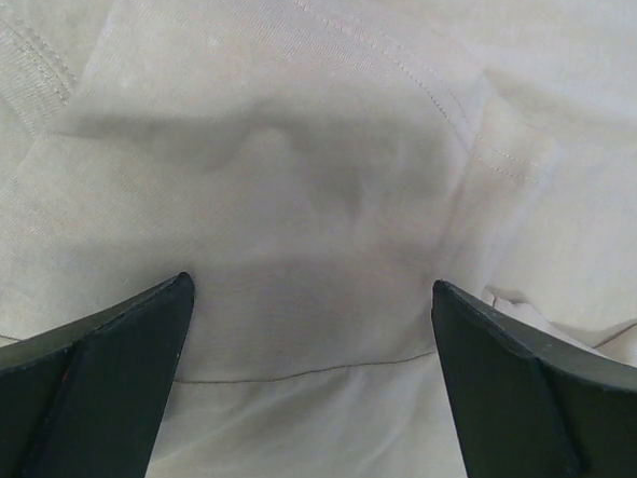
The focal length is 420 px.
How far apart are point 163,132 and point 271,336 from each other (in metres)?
0.08

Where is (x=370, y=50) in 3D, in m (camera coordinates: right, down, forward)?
(0.018, -0.067, 0.149)

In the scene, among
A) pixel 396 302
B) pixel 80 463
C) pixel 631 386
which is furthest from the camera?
pixel 396 302

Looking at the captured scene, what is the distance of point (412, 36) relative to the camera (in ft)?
0.51

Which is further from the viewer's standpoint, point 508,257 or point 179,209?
point 508,257

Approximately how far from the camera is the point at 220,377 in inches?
6.13

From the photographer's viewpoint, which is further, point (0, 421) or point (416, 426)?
point (416, 426)

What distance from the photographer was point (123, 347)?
0.335ft

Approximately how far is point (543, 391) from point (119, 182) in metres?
0.13

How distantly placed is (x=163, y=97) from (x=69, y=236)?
0.05 m

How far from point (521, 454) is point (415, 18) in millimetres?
150

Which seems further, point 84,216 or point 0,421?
point 84,216

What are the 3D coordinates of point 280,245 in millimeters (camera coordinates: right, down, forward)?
(-14, 2, 154)

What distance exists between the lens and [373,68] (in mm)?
149

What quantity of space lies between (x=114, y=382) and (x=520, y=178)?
161 mm

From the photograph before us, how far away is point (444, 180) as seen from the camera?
0.16 metres

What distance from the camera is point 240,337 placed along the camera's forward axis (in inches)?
6.15

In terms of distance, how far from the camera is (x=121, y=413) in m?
0.10

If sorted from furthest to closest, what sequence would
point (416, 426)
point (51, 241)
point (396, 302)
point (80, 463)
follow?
point (416, 426)
point (396, 302)
point (51, 241)
point (80, 463)

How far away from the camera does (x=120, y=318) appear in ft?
0.34

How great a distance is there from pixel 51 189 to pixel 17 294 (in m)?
0.04

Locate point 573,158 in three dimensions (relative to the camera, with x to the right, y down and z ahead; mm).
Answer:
(118, -37, 191)

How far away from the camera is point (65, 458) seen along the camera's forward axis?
8.0 centimetres
